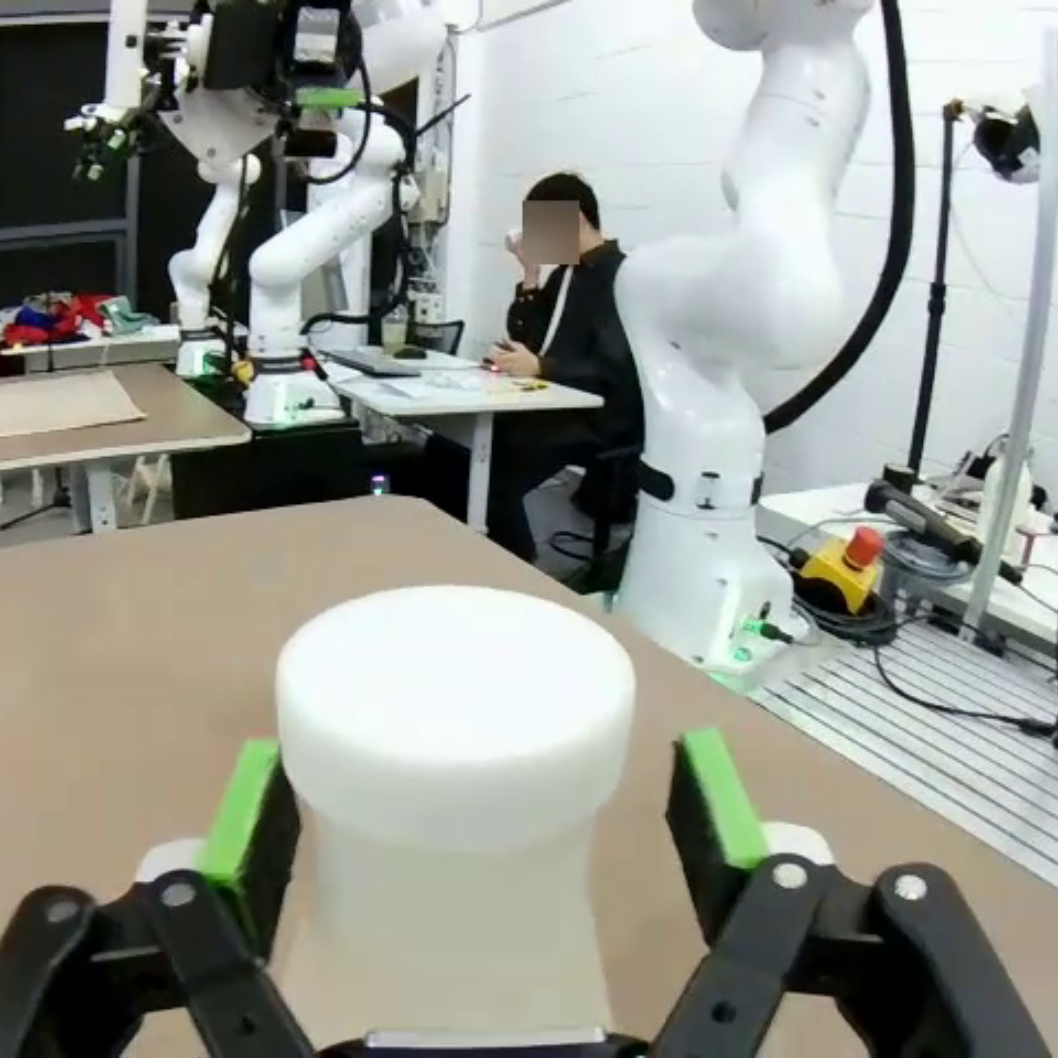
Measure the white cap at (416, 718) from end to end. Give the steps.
Actual size ≈ 4.6 cm
Edge pixels: (278, 718), (629, 718)
Size in pixels = 629 − 278 = 351 px
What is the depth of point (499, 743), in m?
0.091
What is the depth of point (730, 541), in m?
0.697
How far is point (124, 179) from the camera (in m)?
3.853
